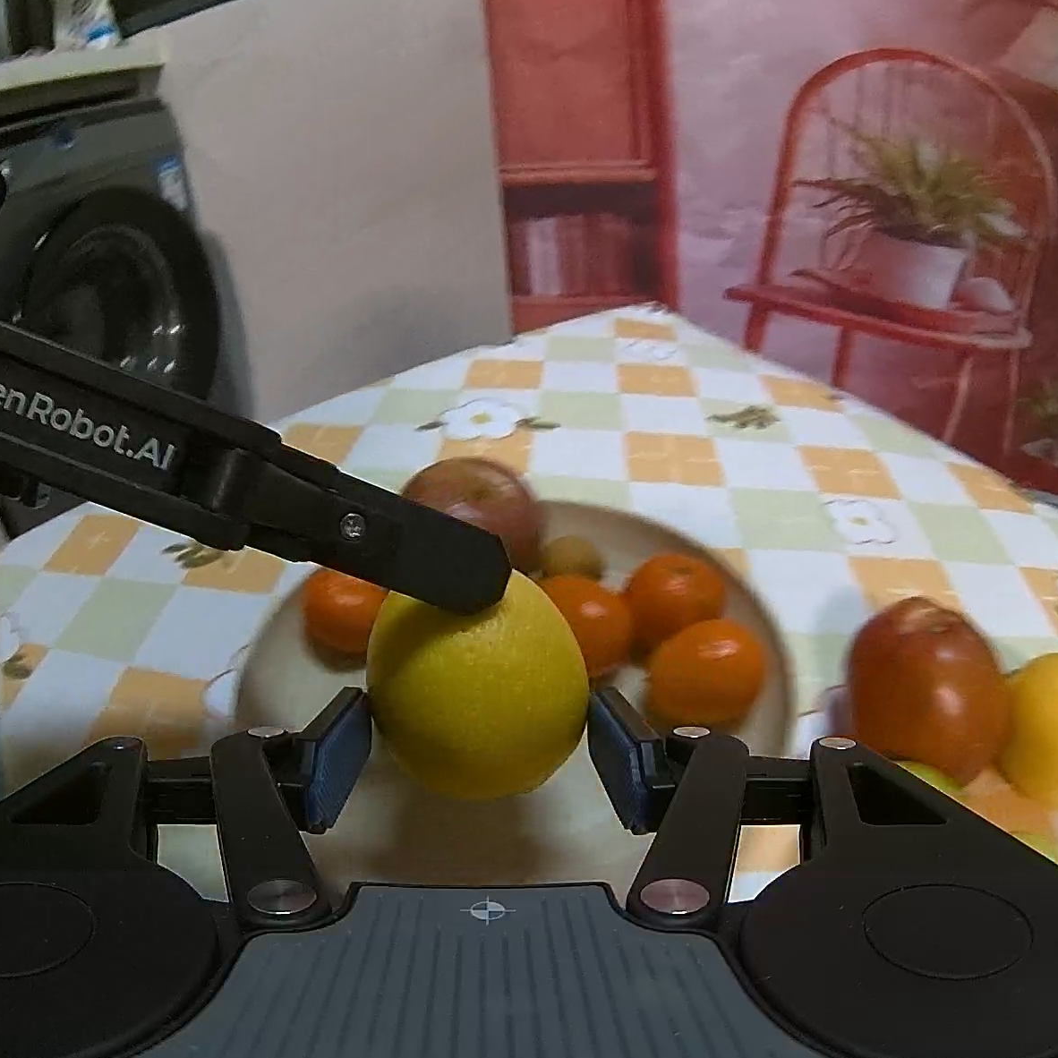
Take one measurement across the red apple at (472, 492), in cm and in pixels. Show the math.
Physical span ≈ 5.1 cm
Endpoints: (431, 465), (541, 537)
Span in pixels = √((541 - 431)² + (537 - 465)²) = 131 px
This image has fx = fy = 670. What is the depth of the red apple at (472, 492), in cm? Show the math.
Distance from the camera = focal length · physical span / span in pixels = 670 · 5.1 / 131 = 26.1 cm
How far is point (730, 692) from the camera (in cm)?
20.5
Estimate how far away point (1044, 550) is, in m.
0.282
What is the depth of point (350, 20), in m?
0.843
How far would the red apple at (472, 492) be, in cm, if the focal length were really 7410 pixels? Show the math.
Distance from the camera = focal length · physical span / span in pixels = 7410 · 5.1 / 131 = 288.5 cm
